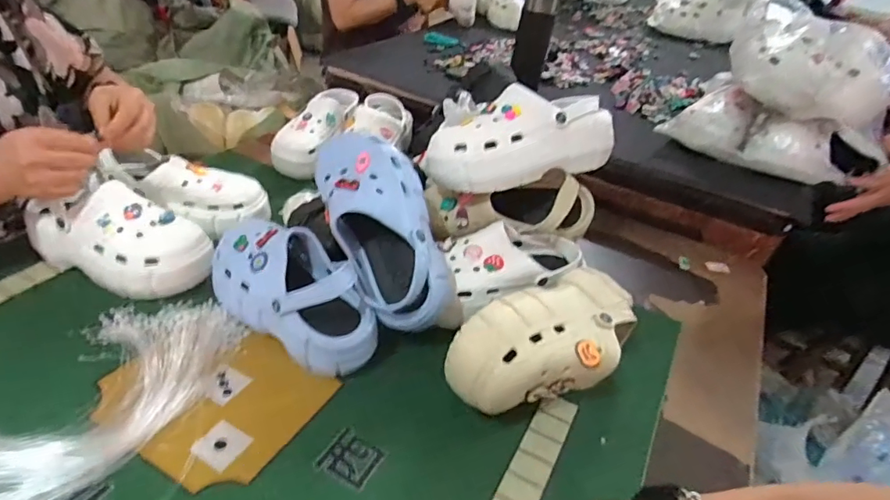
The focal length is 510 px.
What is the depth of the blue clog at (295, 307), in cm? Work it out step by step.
Opposite edges: (220, 237), (376, 349)
Real size ≈ 23.3 cm
Size in pixels = √((376 − 220)² + (349 − 237)²) = 192 px
Depth = focal length × real size / size in pixels = 510 × 23.3 / 192 = 61.9 cm
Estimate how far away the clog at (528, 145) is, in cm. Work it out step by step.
Opposite edges: (419, 164), (613, 122)
Real size ≈ 26.6 cm
Size in pixels = √((613 − 419)² + (164 − 122)²) = 198 px
Depth = focal length × real size / size in pixels = 510 × 26.6 / 198 = 68.5 cm
